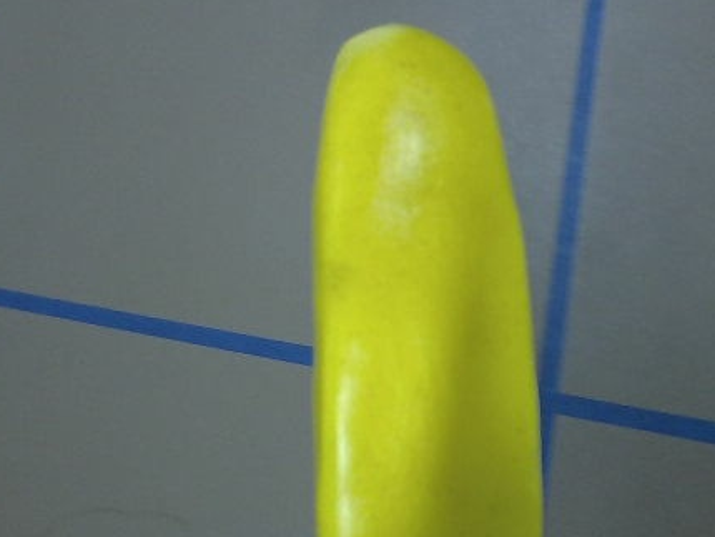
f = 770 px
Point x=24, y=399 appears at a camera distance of 40 cm.
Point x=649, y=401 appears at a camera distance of 36 cm.
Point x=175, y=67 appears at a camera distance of 47 cm.
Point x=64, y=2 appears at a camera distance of 51 cm.
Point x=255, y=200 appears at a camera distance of 43 cm.
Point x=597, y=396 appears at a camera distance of 36 cm.
